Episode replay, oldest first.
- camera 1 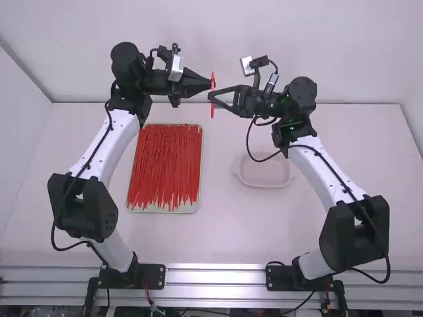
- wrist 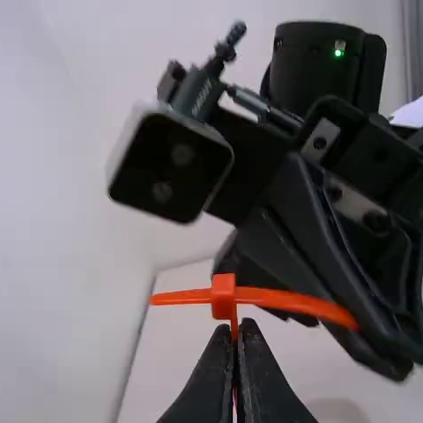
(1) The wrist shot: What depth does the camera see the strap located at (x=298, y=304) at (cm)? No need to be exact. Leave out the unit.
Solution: 9
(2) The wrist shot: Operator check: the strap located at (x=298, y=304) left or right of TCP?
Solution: right
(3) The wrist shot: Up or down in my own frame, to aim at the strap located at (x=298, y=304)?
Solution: up
